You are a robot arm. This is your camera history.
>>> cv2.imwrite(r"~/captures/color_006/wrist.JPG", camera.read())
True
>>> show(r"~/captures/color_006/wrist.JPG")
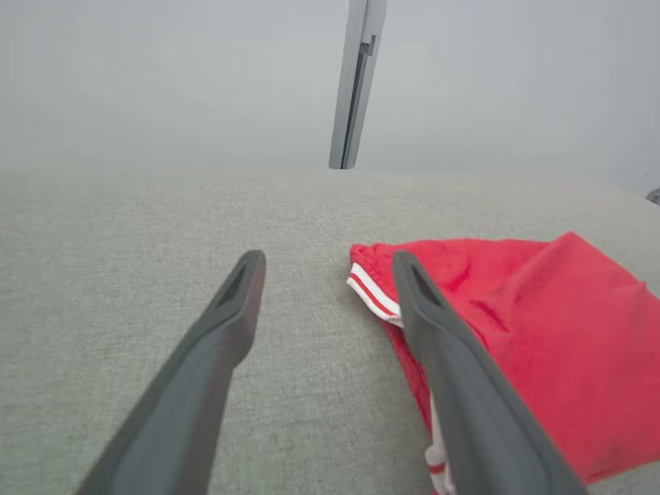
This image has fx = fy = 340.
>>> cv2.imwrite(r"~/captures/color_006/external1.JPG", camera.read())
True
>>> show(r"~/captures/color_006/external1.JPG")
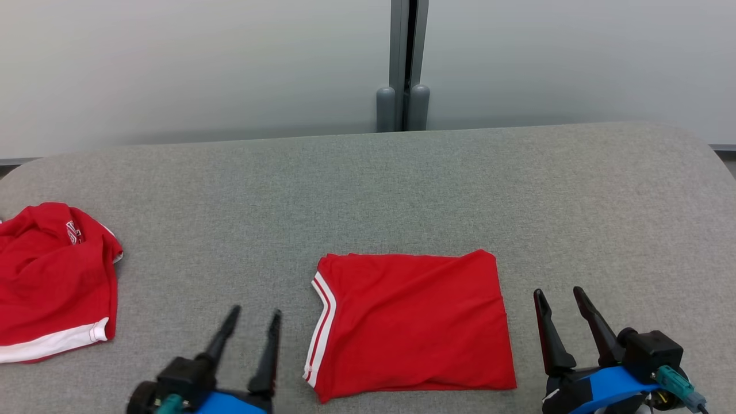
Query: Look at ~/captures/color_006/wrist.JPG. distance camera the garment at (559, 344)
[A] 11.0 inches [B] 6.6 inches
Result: [B]
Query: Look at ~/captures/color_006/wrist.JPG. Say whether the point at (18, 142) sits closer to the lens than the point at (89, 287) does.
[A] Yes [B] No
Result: [B]
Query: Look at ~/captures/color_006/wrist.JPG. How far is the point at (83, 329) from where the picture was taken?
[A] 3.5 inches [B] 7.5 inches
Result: [B]
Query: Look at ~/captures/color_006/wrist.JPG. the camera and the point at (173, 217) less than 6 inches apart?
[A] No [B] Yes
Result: [A]
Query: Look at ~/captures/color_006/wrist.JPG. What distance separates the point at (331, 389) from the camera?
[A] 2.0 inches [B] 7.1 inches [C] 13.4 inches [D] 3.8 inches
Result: [B]
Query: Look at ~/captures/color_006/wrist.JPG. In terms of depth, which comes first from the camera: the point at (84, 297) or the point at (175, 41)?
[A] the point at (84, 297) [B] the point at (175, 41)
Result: [A]
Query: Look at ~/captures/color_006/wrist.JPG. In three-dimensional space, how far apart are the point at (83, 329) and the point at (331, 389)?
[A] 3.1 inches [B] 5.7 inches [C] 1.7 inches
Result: [B]
